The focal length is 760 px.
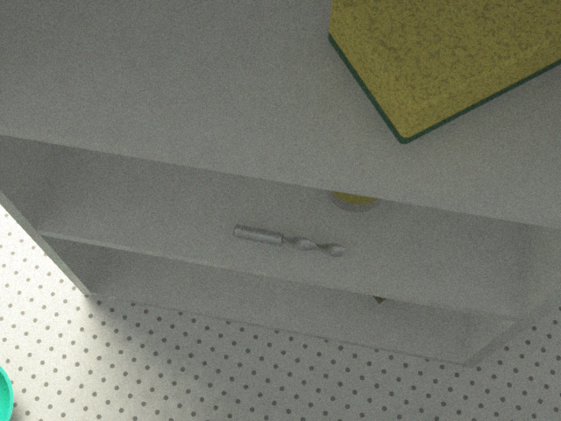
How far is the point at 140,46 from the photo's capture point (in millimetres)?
378

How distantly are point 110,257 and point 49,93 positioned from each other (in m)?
0.333

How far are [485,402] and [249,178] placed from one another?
292 millimetres

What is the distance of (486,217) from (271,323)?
0.735 ft

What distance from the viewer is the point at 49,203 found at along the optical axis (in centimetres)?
52.4

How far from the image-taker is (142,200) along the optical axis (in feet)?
1.723

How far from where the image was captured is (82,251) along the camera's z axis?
2.055 feet

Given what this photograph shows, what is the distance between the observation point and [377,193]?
0.354 meters

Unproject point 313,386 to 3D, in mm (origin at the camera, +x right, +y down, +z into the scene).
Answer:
(28, 151, 652)

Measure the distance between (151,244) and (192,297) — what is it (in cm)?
16.5

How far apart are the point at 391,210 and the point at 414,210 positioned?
0.051 feet

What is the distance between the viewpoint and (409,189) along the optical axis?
1.146 feet

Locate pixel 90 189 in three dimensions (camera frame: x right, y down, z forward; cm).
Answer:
(-13.4, -1.5, 52.8)

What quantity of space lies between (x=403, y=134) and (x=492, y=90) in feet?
0.153

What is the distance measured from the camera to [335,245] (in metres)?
0.506

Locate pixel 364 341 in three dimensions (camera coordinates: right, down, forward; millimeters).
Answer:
(72, 113, 655)

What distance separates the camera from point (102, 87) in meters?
0.369

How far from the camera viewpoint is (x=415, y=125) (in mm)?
341
